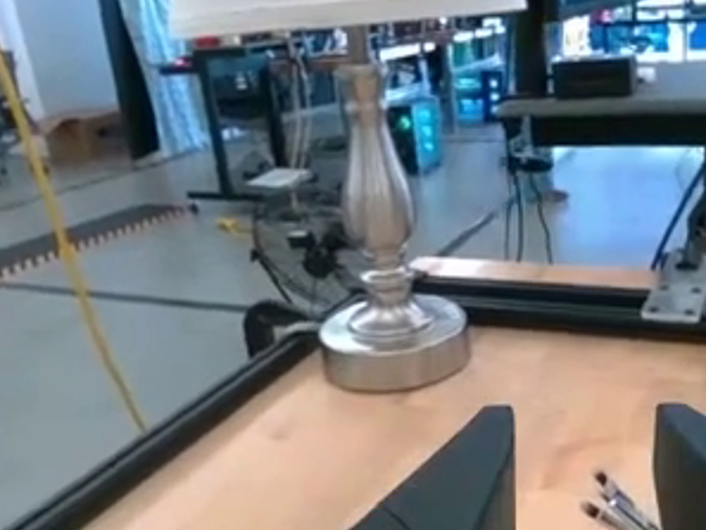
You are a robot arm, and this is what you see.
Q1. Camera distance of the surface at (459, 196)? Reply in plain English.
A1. Around 4.29 metres.

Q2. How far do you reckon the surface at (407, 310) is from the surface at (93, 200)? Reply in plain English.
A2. Roughly 4.98 metres.

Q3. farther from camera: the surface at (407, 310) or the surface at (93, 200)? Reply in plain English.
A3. The surface at (93, 200) is further away.

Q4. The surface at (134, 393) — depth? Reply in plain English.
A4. Estimated at 2.63 metres.

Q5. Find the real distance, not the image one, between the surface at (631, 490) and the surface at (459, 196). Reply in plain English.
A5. ~3.90 metres

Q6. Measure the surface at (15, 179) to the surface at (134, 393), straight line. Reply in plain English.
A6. I get 4.01 metres.

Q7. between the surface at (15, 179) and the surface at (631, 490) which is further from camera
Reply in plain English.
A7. The more distant is the surface at (15, 179).

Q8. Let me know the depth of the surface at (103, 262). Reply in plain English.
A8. About 4.11 metres.

